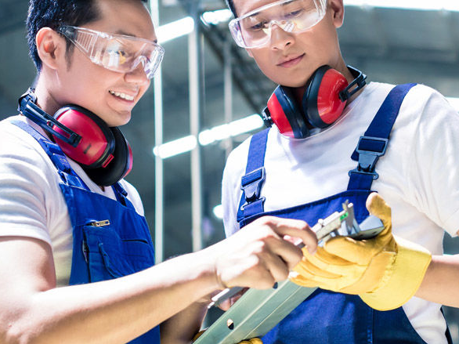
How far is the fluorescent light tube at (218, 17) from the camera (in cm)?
927.3
